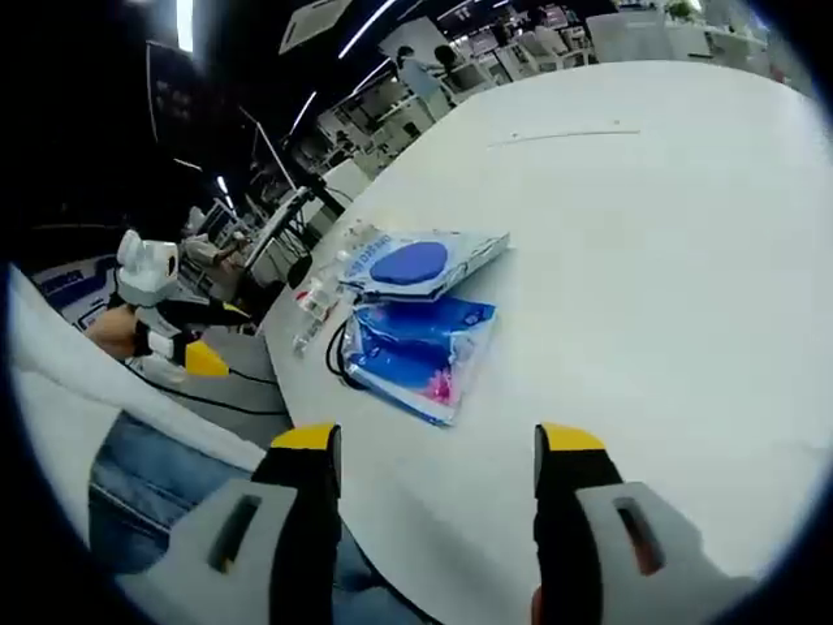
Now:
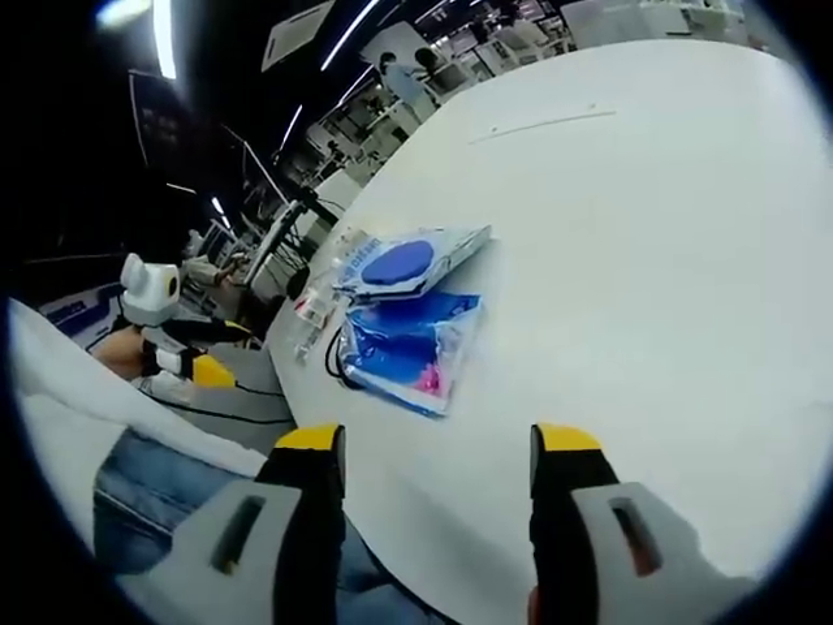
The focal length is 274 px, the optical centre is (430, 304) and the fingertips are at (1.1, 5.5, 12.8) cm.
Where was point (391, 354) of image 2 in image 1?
[398, 357]
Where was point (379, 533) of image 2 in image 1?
[375, 539]
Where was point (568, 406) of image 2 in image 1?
[575, 416]
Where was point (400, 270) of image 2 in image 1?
[412, 271]
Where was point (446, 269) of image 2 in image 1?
[462, 275]
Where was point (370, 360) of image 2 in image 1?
[374, 360]
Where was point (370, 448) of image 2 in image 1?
[370, 453]
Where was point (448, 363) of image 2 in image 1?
[460, 373]
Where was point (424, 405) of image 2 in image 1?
[431, 413]
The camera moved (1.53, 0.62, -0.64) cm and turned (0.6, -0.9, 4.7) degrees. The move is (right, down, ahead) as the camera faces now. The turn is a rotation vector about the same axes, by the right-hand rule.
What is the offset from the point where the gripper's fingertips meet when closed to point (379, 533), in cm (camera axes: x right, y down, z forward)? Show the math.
Same point in image 1: (375, 539)
Lens distortion: too large to triangulate
Estimated depth: about 16.1 cm
Right of the camera: about -4.2 cm
Down from the camera: about 18.6 cm
From the fingertips = (right, down, depth) - fingertips = (-4.2, 18.6, 16.1) - (1.1, 5.5, 12.8) = (-5.3, 13.1, 3.3) cm
Between the fingers? no
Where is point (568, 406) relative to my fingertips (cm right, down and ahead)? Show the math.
Same point in image 1: (575, 416)
Lens distortion: too large to triangulate
Estimated depth: about 14.1 cm
Right of the camera: about 8.2 cm
Down from the camera: about 6.1 cm
From the fingertips = (right, down, depth) - fingertips = (8.2, 6.1, 14.1) - (1.1, 5.5, 12.8) = (7.1, 0.6, 1.3) cm
Between the fingers? no
